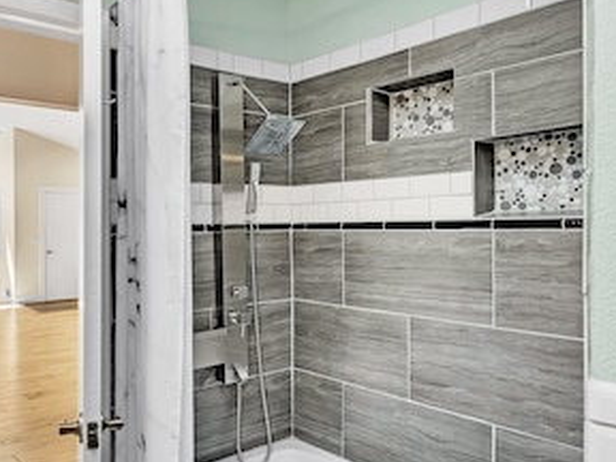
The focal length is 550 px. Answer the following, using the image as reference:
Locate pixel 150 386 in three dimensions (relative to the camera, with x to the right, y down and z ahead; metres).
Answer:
(-0.46, 0.44, 1.53)

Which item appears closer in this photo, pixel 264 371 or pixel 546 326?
pixel 546 326

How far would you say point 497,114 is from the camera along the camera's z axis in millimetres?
1762

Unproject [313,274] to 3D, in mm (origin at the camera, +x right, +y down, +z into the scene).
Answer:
(-4, 175, 2296)

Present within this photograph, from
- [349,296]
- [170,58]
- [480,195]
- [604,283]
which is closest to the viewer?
[604,283]

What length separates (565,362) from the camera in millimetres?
1669

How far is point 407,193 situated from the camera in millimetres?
1990

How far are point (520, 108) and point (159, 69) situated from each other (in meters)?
1.06

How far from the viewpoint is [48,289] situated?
768cm

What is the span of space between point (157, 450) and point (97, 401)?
0.46 m

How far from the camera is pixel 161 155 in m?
1.47

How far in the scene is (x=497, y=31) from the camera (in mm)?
1751

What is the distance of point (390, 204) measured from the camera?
6.68 ft

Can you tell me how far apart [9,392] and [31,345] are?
1471 mm

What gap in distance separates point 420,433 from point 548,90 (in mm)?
1170

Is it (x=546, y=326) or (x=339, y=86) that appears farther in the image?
(x=339, y=86)

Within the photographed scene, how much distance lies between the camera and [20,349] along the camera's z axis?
16.0ft

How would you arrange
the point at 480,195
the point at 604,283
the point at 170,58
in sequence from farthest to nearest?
the point at 480,195 > the point at 170,58 > the point at 604,283

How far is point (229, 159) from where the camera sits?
2.11 m

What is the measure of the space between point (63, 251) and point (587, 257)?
822 cm

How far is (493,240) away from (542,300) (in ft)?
0.70

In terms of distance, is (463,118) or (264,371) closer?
(463,118)

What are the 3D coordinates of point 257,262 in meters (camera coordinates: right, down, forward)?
(-0.23, 0.12, 2.24)
